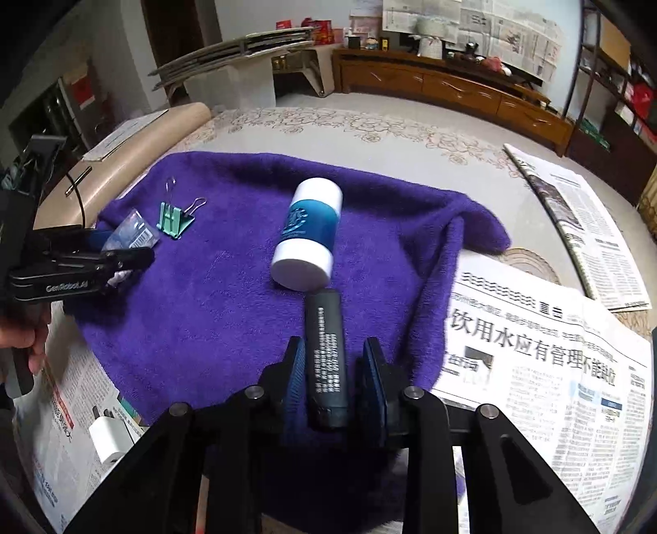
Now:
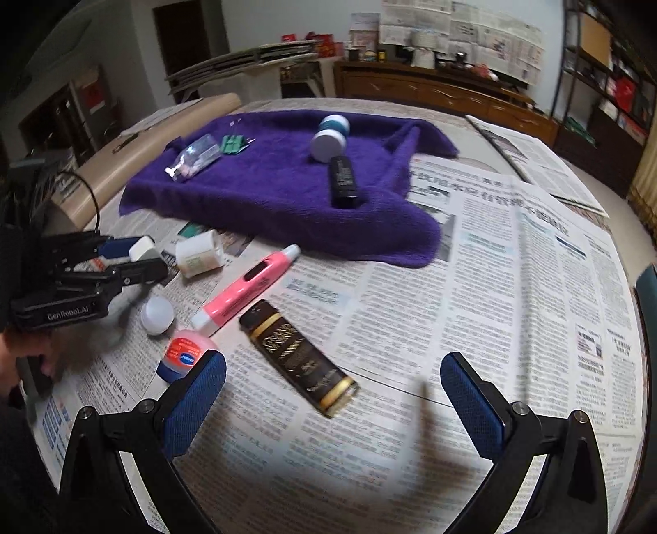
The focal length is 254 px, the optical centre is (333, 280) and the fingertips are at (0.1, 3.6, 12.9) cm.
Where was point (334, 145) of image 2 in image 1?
[309, 271]
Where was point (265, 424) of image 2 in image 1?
out of view
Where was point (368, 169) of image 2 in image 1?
[375, 316]
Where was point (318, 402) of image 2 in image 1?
out of view
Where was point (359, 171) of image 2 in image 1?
[358, 321]
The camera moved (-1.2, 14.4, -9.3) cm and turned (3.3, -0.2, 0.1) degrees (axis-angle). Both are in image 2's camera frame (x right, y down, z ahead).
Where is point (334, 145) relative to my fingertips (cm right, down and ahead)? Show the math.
In image 1: (309, 271)
Lens distortion: too large to triangulate
Depth ≈ 23.4 cm
Right of the camera ≈ 0.1 cm
Down from the camera ≈ -13.9 cm
Offset = (right, down, depth) - fingertips = (0.1, -13.9, 23.4) - (0.1, 3.6, 12.9) = (0.0, -17.5, 10.5) cm
If I closed now, would that point be between the fingertips? no
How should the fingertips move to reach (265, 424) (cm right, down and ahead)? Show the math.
In image 1: out of view, so can't triangulate
Depth ≈ 11.6 cm
Right of the camera ≈ -3.6 cm
Down from the camera ≈ 7.7 cm
Offset = (right, down, depth) - fingertips = (-3.6, 7.7, 11.6) - (0.1, 3.6, 12.9) = (-3.7, 4.1, -1.3) cm
If I closed now, would that point be between the fingertips? no
